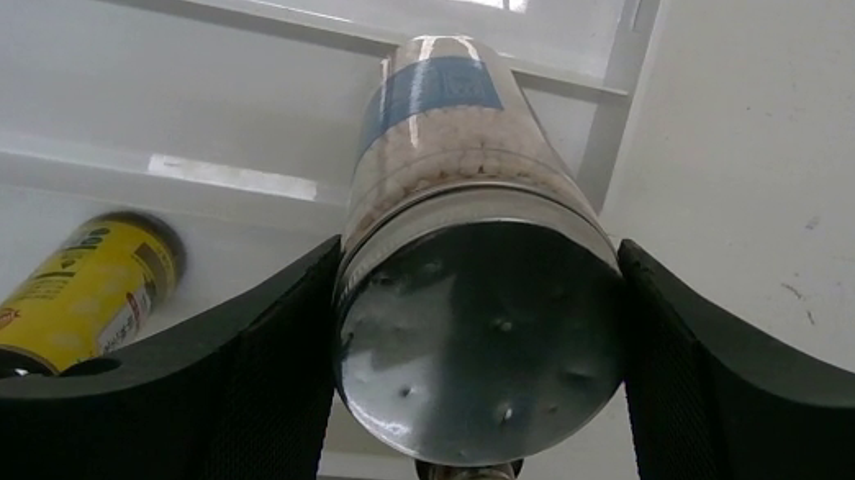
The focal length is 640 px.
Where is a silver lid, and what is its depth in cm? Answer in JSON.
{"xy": [480, 346], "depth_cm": 11.7}
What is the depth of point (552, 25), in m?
0.278
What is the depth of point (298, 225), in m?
0.285
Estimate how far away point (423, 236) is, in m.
0.108
